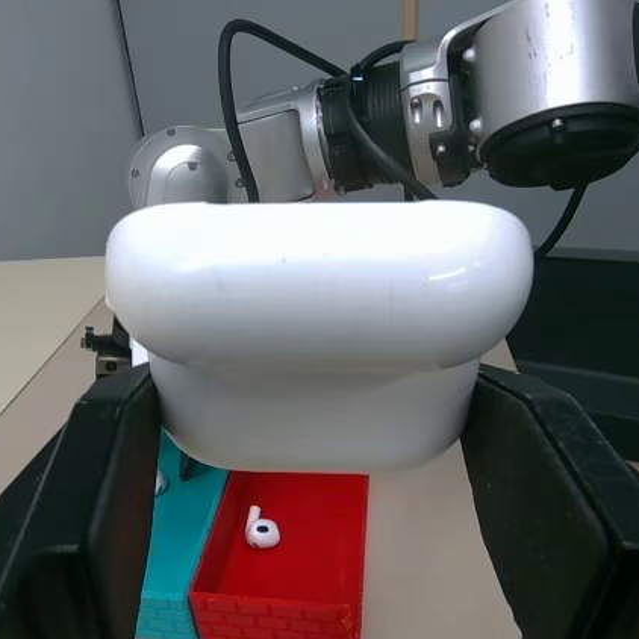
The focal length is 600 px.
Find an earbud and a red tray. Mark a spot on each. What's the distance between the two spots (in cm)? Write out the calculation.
Earbud: pixel (261, 530), depth ≈ 29.4 cm
Red tray: pixel (302, 583), depth ≈ 27.4 cm
Offset across the image ≈ 2.6 cm
Depth offset = 29.4 − 27.4 = 2.0 cm
Distance = √(offset across the image² + depth offset²) = √(2.6² + 2.0²) = 3.3 cm
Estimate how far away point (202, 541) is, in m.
0.271
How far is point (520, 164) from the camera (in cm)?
25.6
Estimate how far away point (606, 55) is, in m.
0.230
